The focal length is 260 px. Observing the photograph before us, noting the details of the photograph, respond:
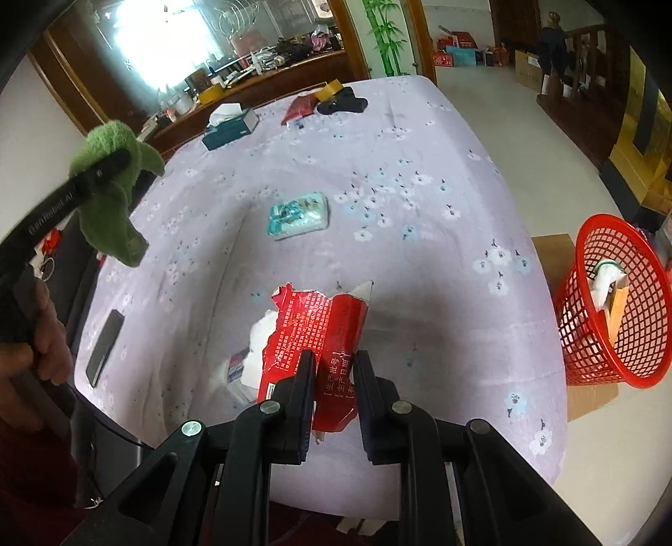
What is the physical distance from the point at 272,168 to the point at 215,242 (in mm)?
174

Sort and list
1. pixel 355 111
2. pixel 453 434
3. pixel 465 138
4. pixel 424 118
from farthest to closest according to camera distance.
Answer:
pixel 355 111 > pixel 424 118 > pixel 465 138 > pixel 453 434

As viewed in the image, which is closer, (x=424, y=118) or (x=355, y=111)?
(x=424, y=118)

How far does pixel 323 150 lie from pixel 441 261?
0.30m

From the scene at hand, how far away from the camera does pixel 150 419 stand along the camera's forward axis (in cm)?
25.1

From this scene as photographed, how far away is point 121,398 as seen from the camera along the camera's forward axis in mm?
286

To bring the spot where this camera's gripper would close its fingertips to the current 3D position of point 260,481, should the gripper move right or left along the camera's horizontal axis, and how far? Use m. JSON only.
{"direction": "left", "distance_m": 0.018}

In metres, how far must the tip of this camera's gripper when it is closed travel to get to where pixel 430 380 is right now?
0.11

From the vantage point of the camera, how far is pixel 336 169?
1.193 feet

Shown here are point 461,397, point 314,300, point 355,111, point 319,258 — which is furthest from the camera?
point 355,111

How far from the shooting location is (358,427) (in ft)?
0.62

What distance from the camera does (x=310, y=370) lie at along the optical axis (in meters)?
0.10

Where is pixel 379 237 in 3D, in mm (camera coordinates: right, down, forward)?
(54, -58, 278)

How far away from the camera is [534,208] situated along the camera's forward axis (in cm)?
102.3

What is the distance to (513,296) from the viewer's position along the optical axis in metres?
0.19

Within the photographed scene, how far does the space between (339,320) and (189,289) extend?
31.1cm

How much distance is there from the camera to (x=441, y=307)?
0.22 m

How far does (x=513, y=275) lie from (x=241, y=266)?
1.046ft

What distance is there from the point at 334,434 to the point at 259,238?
10.39 inches

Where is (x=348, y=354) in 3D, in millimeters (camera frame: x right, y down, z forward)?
(8, 28, 112)

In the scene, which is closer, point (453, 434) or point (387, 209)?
point (453, 434)

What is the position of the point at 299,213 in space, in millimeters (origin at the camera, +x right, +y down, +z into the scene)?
(-39, -93, 305)

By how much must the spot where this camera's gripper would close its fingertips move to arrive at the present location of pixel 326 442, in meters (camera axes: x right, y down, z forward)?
(-0.005, 0.091, 0.060)

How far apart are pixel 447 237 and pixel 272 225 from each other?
210 millimetres

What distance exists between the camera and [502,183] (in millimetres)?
259

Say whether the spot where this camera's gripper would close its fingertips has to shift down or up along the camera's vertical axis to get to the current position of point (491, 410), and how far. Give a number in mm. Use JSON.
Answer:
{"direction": "down", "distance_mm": 58}

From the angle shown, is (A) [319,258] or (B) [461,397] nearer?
(B) [461,397]
